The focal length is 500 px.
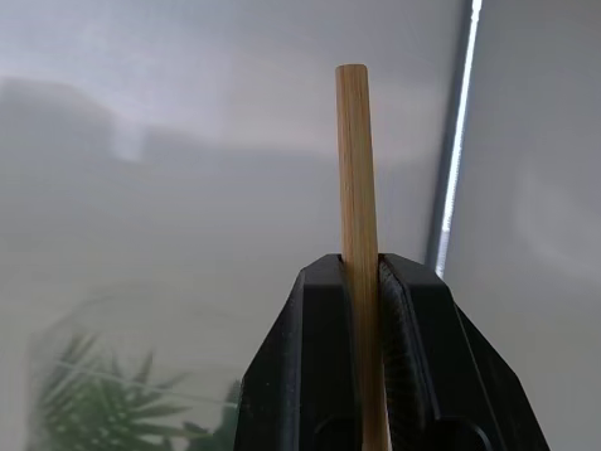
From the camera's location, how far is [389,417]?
77 millimetres

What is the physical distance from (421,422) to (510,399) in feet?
0.040

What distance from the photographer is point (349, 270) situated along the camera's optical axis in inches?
3.66

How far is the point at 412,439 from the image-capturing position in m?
0.064

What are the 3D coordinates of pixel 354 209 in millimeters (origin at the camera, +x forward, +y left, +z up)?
(95, -10, 3)

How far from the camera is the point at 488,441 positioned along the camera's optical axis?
0.192ft

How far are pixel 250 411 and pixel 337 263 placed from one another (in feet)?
0.115

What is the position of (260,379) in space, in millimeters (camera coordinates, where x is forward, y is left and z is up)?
(66, 5, -21)

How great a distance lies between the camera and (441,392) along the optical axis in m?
0.062

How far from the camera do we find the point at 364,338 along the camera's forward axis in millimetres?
89

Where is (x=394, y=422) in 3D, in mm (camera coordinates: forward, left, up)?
(73, -14, -30)

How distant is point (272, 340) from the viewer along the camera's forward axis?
71 mm

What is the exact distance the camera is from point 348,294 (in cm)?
7.7

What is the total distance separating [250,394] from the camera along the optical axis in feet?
0.211
